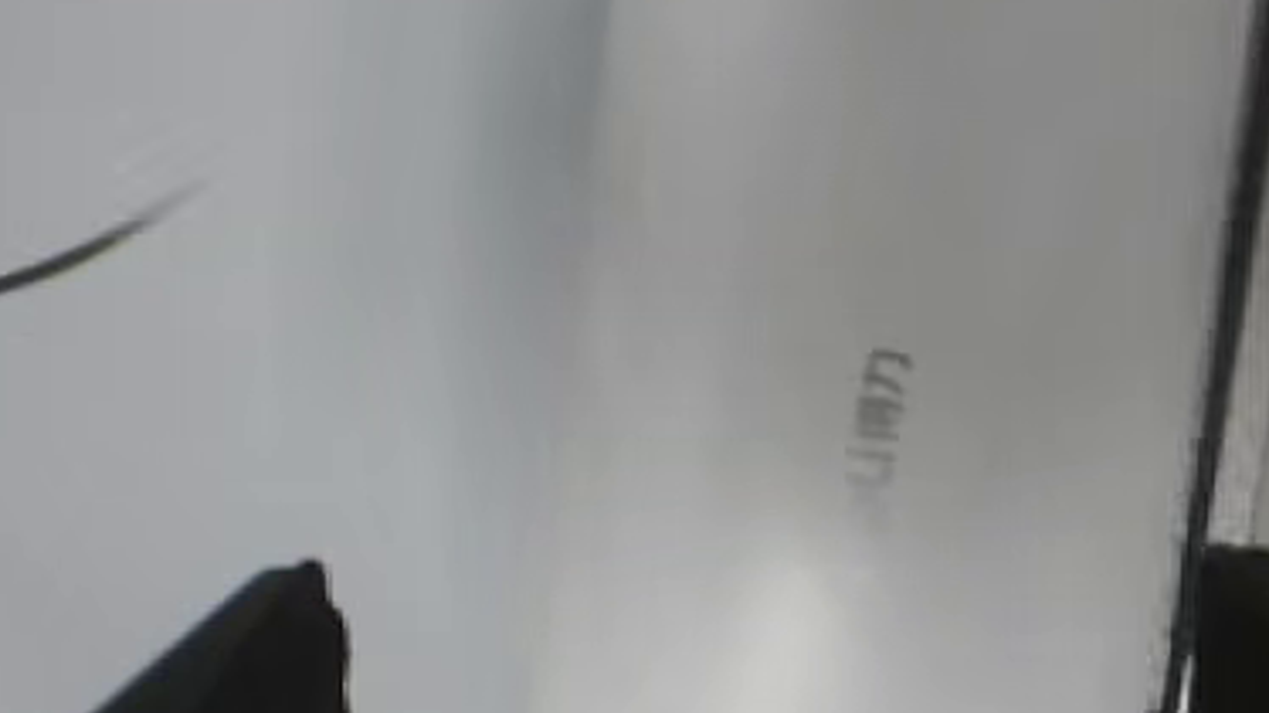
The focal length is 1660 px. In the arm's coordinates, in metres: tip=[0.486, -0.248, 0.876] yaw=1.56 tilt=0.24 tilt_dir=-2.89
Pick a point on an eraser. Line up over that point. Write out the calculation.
Eraser: at (866, 388)
Going straight down, the gripper lands at: (777, 506)
Error right in the image: about 0.009 m
Error up in the image: about 0.011 m
Image right, in the arm's axes = (cos(yaw), sin(yaw)) = (cos(1.56), sin(1.56)) = (0.011, 1.000)
Image up, in the arm's axes = (-sin(yaw), cos(yaw)) = (-1.000, 0.011)
Move = error right * image right + error up * image up = 0.009 * (0.011, 1.000) + 0.011 * (-1.000, 0.011) = (-0.011, 0.009) m
Goal = tip + move = (0.486, -0.248) + (-0.011, 0.009) = (0.475, -0.239) m
Distance to move = sqrt((-0.011)^2 + 0.009^2) = 0.014 m
Lined up already (within 0.02 m)? 0.014 < 0.02, so yes
